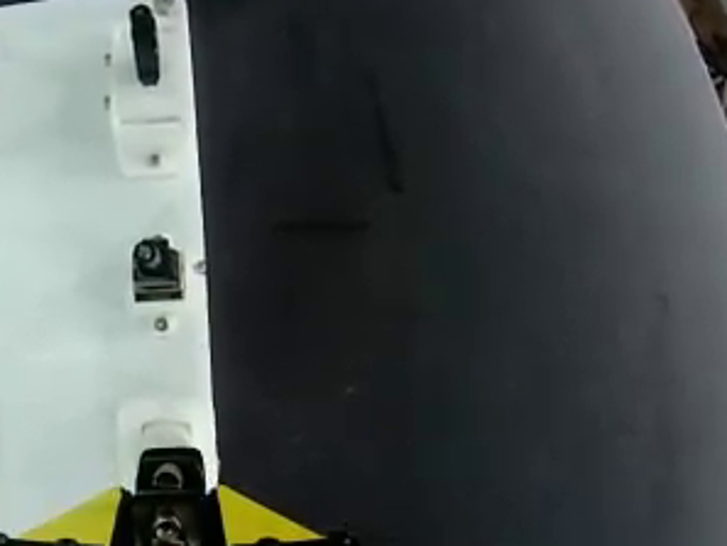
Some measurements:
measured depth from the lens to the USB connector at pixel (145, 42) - 14.4 cm.
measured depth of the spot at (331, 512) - 19.2 cm.
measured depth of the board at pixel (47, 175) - 16.6 cm.
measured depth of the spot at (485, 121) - 25.1 cm.
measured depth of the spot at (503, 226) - 24.2 cm.
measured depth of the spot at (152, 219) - 17.8 cm.
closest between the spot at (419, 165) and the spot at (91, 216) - The spot at (91, 216).
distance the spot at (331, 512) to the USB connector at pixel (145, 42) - 18.6 cm.
